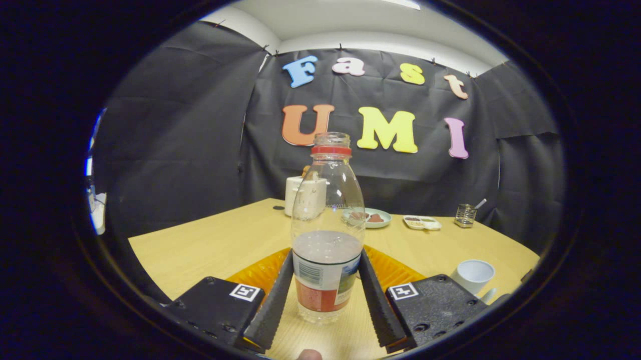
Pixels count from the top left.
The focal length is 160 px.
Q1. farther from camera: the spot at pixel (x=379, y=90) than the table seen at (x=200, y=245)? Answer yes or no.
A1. yes

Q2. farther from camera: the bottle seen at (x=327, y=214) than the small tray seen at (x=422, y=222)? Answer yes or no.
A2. no

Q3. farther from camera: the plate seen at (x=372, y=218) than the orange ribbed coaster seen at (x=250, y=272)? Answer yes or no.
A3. yes

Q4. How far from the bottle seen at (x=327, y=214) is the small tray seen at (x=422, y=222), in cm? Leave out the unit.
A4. 62.9

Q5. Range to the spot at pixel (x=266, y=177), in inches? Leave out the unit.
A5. 34.7

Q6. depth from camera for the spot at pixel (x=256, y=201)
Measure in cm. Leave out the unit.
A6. 89.0

